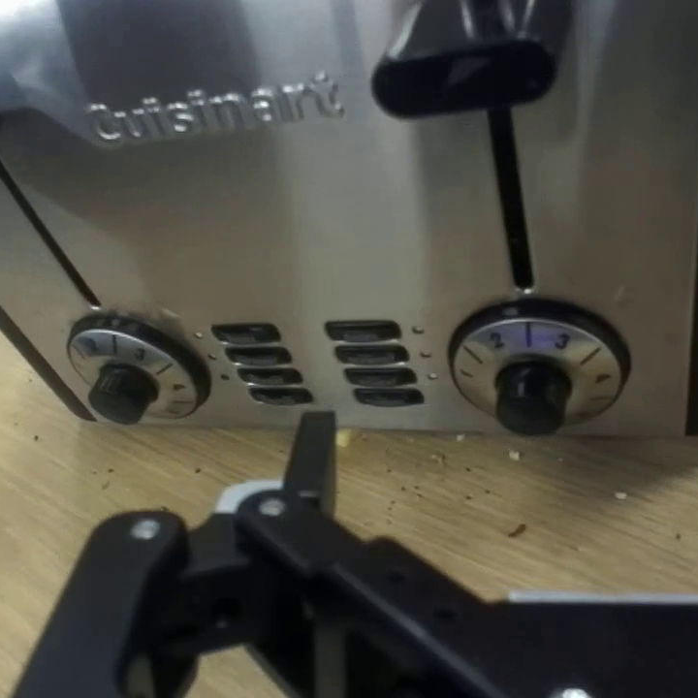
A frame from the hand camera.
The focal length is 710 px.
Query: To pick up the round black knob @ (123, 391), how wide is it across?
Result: approximately 0.019 meters
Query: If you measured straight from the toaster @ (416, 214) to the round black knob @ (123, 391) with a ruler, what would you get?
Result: approximately 0.122 meters
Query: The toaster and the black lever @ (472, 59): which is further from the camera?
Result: the toaster
